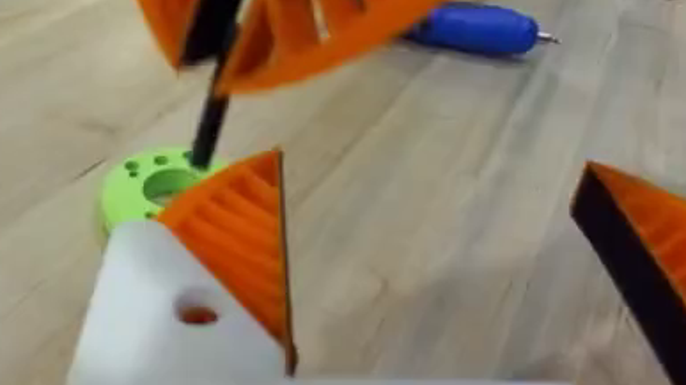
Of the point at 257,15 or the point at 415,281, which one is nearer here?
the point at 257,15

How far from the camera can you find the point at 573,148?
1.758ft

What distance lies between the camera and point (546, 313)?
394mm

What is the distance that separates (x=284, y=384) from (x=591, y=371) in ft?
1.05

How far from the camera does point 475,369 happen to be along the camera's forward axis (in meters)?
0.35

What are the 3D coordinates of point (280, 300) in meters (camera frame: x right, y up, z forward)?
(-0.011, -0.019, 0.117)

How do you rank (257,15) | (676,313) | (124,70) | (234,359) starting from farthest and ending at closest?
(124,70) > (676,313) > (257,15) > (234,359)

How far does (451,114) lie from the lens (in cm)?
54.8

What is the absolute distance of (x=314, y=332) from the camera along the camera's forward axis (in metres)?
0.35

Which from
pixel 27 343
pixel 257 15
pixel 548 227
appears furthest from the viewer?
pixel 548 227

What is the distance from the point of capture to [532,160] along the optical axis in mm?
511

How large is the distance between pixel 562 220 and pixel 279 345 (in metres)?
0.39

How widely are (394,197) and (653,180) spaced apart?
8.23 inches

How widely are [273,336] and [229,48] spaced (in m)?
0.07

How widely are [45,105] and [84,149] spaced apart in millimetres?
67

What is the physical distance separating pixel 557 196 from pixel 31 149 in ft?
1.23

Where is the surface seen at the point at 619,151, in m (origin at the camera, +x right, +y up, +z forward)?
(0.220, 0.034, 0.541)

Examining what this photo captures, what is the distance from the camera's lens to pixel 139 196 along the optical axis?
1.260 ft

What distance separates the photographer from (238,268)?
121 mm

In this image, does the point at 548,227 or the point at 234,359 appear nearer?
the point at 234,359

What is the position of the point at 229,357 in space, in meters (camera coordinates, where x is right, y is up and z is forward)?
(-0.018, -0.026, 0.103)

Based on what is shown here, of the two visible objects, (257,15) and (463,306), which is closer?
(257,15)

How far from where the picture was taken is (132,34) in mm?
580
